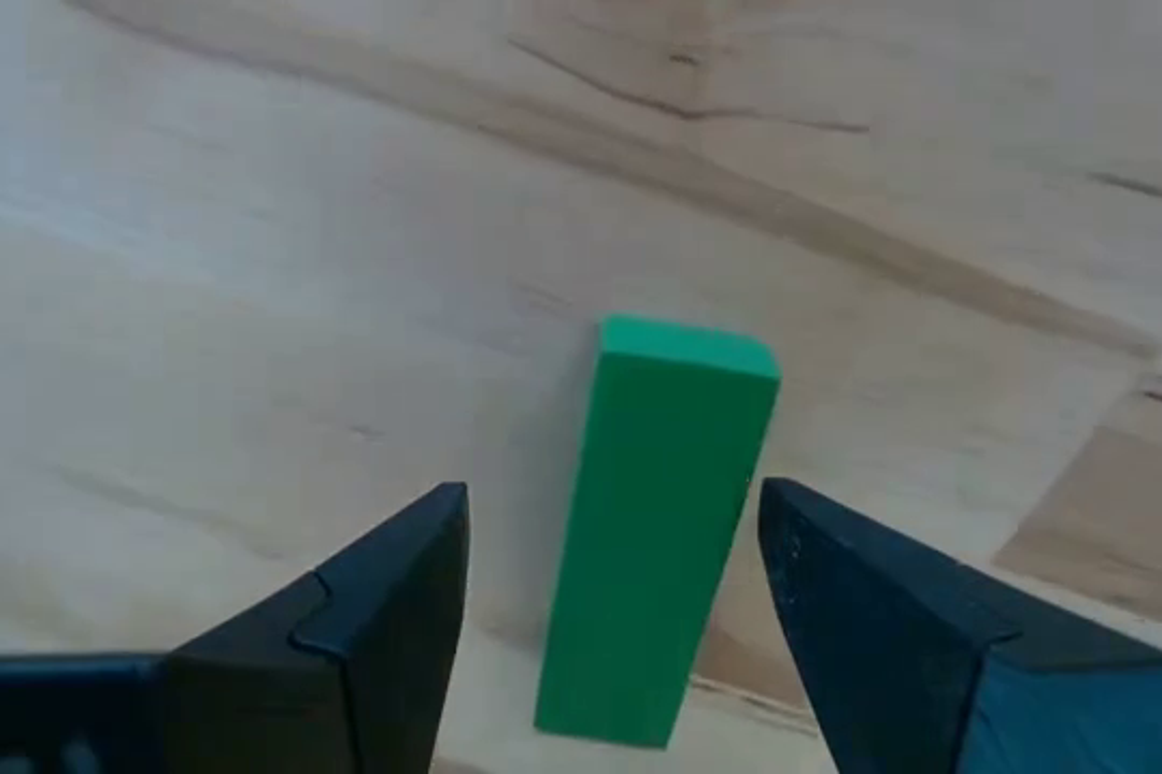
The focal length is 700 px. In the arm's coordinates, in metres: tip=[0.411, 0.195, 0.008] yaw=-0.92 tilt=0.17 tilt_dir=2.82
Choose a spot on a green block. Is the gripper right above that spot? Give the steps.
Green block: at (687, 379)
Where the gripper would land: (621, 507)
Error right in the picture ≈ 0.008 m
Error up in the picture ≈ 0.024 m
Picture right, in the arm's axes = (cos(yaw), sin(yaw)) = (cos(-0.92), sin(-0.92)) = (0.606, -0.796)
Picture up, in the arm's axes = (-sin(yaw), cos(yaw)) = (0.796, 0.606)
Move = error right * picture right + error up * picture up = 0.008 * (0.606, -0.796) + 0.024 * (0.796, 0.606) = (0.024, 0.008) m
Goal = tip + move = (0.411, 0.195) + (0.024, 0.008) = (0.435, 0.203) m
Distance to move = sqrt(0.024^2 + 0.008^2) = 0.025 m
Lined up (within 0.02 m)? 0.025 >= 0.02, so no
